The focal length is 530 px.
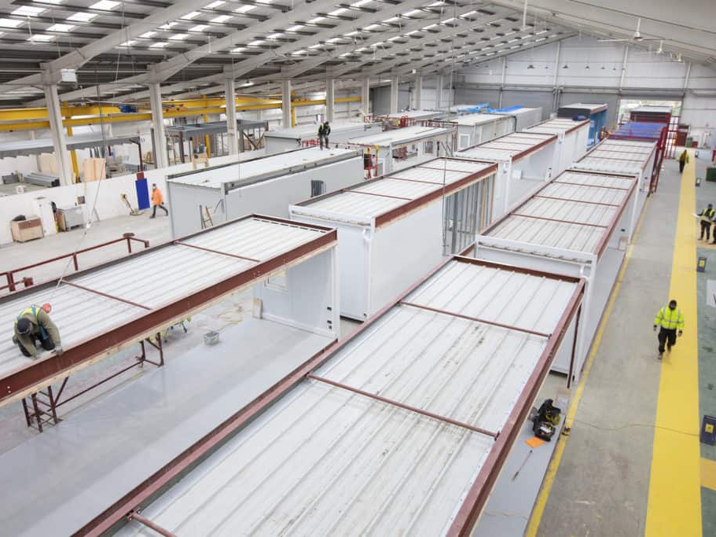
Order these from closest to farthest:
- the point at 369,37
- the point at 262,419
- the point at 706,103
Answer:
the point at 262,419, the point at 369,37, the point at 706,103

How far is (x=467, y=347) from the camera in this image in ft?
23.6

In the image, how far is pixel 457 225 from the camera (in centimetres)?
1789

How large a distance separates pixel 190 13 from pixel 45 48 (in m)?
5.12

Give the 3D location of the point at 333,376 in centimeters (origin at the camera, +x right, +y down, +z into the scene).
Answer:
(-30, 132, 644)

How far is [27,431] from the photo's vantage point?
9020mm

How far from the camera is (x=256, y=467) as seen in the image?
502cm

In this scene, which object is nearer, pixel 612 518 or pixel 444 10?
pixel 612 518

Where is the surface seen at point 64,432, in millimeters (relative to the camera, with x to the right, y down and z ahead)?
(-5016, 2803, 8905)

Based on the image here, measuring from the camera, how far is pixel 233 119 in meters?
28.9

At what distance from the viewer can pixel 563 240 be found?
11.7m

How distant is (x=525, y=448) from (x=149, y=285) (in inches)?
266

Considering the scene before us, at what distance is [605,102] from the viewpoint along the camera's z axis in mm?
48737

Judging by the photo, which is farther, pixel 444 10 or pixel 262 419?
pixel 444 10

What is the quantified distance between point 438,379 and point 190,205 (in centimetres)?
1077

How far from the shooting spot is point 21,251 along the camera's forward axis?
700 inches

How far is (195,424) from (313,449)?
4.63 m

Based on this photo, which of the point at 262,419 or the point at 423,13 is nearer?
the point at 262,419

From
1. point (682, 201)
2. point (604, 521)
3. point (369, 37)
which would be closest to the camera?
point (604, 521)

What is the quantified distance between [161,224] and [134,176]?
3228 mm

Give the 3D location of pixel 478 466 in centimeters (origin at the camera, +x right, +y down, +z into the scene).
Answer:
(116, 190, 507)

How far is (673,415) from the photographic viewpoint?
966 centimetres

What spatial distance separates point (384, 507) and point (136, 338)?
4510mm
